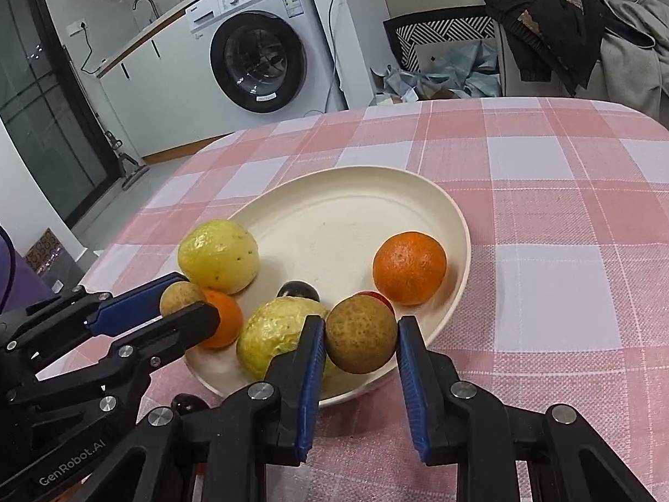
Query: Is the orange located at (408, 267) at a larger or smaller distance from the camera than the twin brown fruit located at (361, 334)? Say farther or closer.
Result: Farther.
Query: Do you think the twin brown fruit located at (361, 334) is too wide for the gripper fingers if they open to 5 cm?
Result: No.
